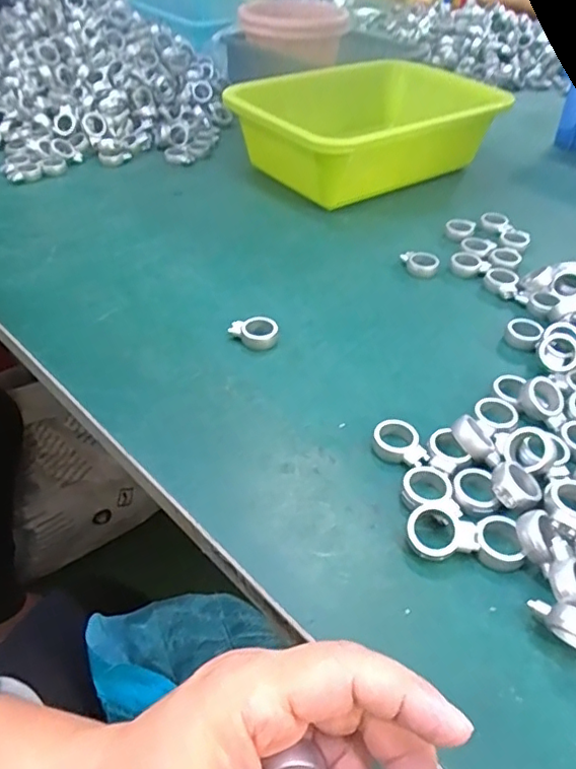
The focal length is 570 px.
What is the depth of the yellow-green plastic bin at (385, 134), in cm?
61.9
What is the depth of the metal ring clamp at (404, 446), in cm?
32.7
